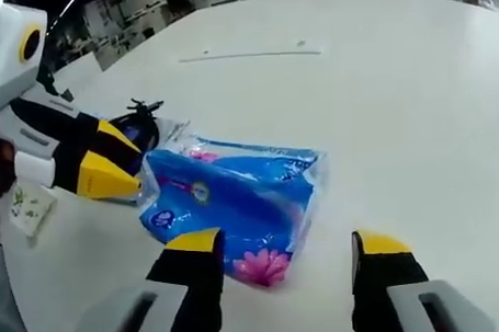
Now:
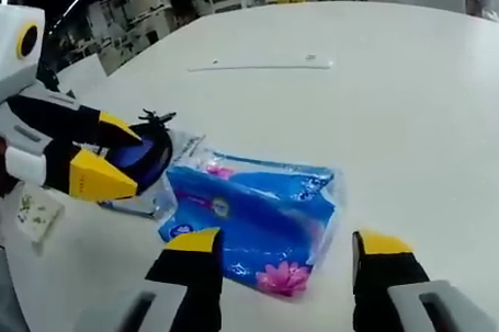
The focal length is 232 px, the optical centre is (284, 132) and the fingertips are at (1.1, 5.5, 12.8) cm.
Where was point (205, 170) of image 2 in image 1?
[188, 155]
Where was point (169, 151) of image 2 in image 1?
[156, 139]
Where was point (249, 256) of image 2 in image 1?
[229, 243]
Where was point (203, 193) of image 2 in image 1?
[183, 177]
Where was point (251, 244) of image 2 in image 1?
[231, 230]
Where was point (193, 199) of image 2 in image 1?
[174, 184]
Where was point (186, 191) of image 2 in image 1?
[168, 175]
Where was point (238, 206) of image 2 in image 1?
[218, 190]
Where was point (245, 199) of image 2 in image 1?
[224, 182]
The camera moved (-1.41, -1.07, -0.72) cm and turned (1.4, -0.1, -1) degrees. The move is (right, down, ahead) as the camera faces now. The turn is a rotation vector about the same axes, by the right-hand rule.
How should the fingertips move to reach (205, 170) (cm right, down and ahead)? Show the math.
Match in image 1: (188, 155)
Lens distortion: too large to triangulate
Estimated depth ~ 21.6 cm
Right of the camera ~ -7.7 cm
Down from the camera ~ 3.8 cm
Offset = (right, down, depth) - fingertips = (-7.7, 3.8, 21.6) - (1.1, 5.5, 12.8) = (-8.8, -1.7, 8.8) cm
Is that point where the fingertips would close? no
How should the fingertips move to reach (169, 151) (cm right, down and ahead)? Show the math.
Match in image 1: (156, 139)
Lens distortion: too large to triangulate
Estimated depth ~ 24.3 cm
Right of the camera ~ -13.2 cm
Down from the camera ~ 2.3 cm
Offset = (right, down, depth) - fingertips = (-13.2, 2.3, 24.3) - (1.1, 5.5, 12.8) = (-14.3, -3.2, 11.5) cm
Is that point where the fingertips would close? no
